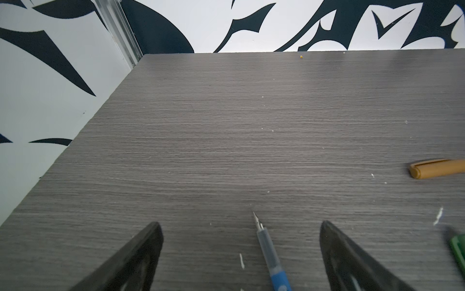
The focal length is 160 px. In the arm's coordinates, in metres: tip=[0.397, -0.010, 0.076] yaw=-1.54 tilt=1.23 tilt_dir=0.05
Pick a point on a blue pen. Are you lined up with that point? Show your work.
Blue pen: at (278, 276)
Going straight down, the gripper lands at: (240, 256)
Error right in the image ≈ 0.030 m
Error up in the image ≈ -0.015 m
Image right, in the arm's axes = (cos(yaw), sin(yaw)) = (cos(-1.54), sin(-1.54)) = (0.031, -1.000)
Image up, in the arm's axes = (-sin(yaw), cos(yaw)) = (1.000, 0.031)
Move = error right × image right + error up × image up = 0.030 × (0.031, -1.000) + (-0.015) × (1.000, 0.031) = (-0.014, -0.030) m
New position = tip + move = (0.397, -0.010) + (-0.014, -0.030) = (0.383, -0.040) m
Distance to move = √((-0.014)² + (-0.030)²) = 0.033 m
Lined up (within 0.02 m)? 0.033 ≥ 0.02, so no
